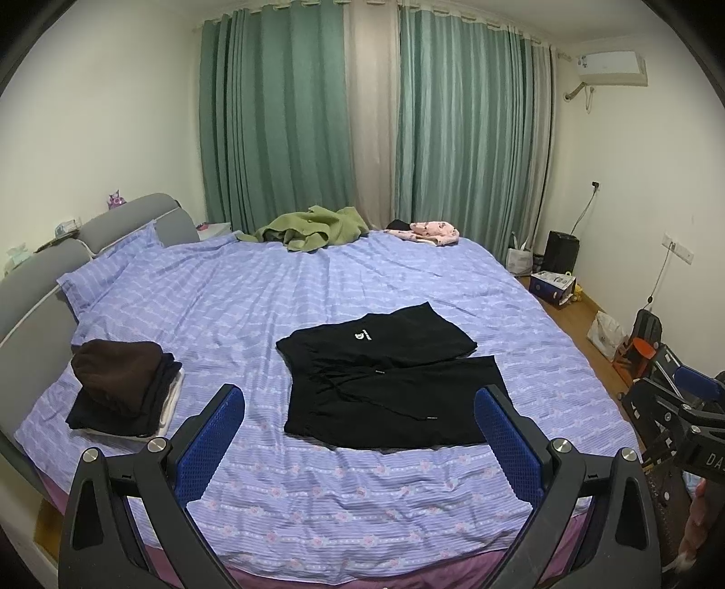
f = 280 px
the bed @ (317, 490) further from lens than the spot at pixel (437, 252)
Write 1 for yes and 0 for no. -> 0
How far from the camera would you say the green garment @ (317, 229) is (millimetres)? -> 1441 millimetres.
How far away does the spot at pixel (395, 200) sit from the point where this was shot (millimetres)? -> 2286 millimetres.
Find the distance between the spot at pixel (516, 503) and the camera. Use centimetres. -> 37.1 centimetres.
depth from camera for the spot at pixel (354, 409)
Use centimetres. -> 56.2 centimetres.
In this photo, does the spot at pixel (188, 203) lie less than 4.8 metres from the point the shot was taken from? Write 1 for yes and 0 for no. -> 1
